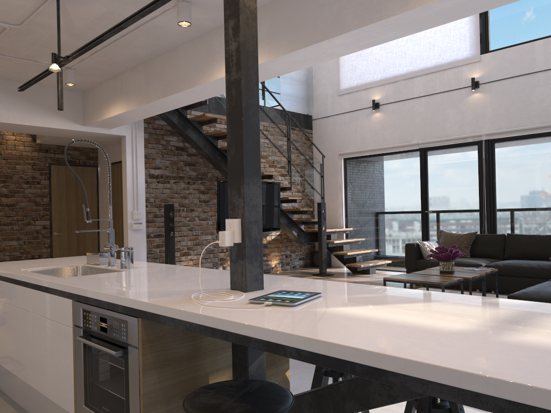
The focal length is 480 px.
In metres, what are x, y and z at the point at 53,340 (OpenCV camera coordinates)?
(-1.13, 0.64, 2.43)

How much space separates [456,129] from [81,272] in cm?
599

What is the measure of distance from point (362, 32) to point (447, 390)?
9.02ft

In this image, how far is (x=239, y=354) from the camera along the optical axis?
6.34ft

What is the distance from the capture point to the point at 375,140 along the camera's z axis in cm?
833

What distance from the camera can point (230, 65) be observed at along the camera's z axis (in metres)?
1.95

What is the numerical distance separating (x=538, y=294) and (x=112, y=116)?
475cm

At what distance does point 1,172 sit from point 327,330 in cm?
721

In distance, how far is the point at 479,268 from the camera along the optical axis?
210 inches

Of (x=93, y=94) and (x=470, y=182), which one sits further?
(x=470, y=182)

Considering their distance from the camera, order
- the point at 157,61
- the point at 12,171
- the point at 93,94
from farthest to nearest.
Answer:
the point at 12,171 > the point at 93,94 > the point at 157,61

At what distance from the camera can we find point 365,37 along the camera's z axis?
3.29 meters

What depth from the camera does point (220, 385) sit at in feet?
5.34

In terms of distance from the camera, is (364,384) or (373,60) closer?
(364,384)

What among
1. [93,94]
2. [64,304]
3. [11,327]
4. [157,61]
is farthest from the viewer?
[93,94]

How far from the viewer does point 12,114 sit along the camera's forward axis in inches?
219

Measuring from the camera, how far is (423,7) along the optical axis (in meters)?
2.83

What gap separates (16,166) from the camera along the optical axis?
283 inches

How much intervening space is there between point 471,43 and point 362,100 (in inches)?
79.3

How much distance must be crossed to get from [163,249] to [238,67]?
537 cm

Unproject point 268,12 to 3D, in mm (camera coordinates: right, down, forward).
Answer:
(-57, -1574, 3719)

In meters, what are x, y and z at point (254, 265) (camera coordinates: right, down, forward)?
(-0.09, 0.21, 1.93)

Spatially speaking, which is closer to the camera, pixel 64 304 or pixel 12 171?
pixel 64 304
